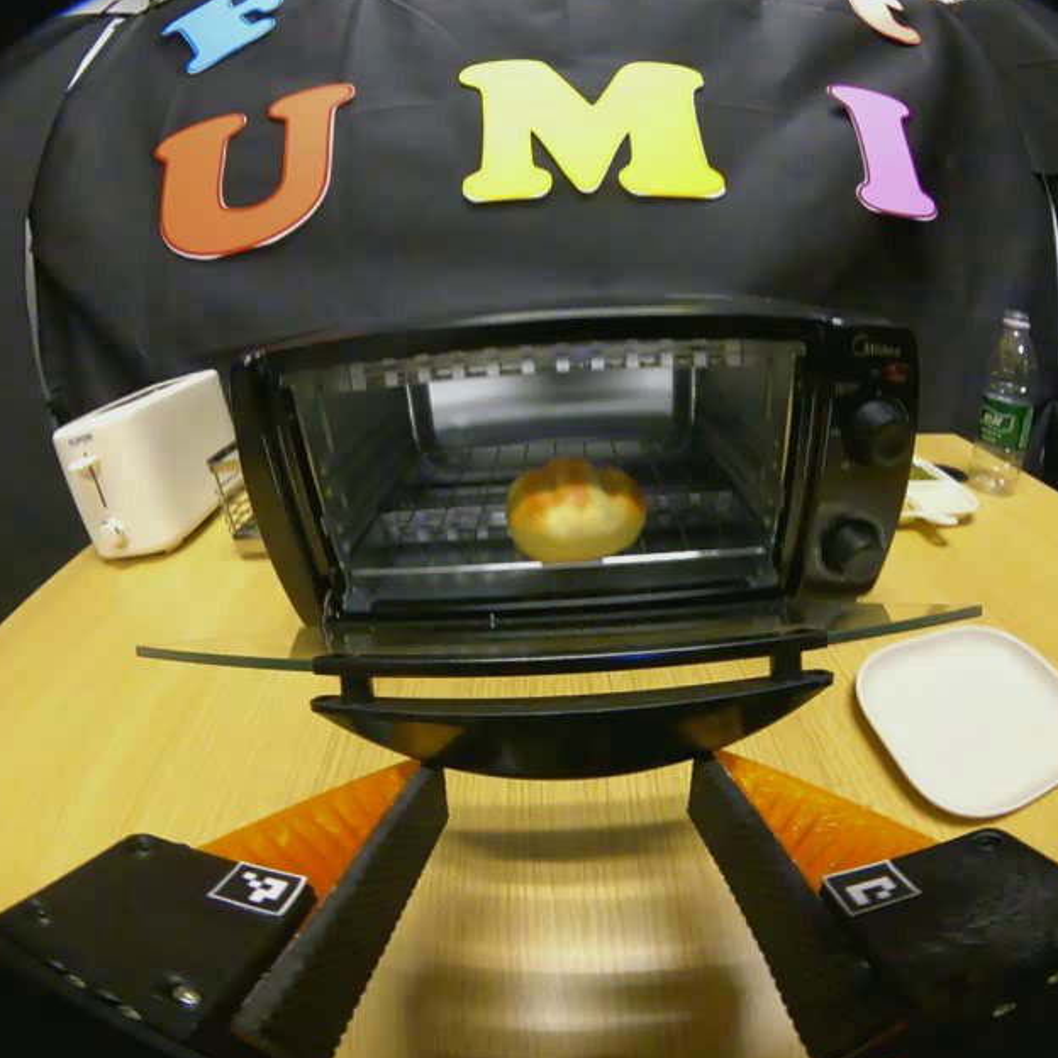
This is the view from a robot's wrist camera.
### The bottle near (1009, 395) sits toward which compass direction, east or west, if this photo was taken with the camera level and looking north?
East

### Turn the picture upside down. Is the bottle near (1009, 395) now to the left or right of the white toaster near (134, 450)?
Left

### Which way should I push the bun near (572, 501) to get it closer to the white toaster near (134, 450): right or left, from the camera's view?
Left

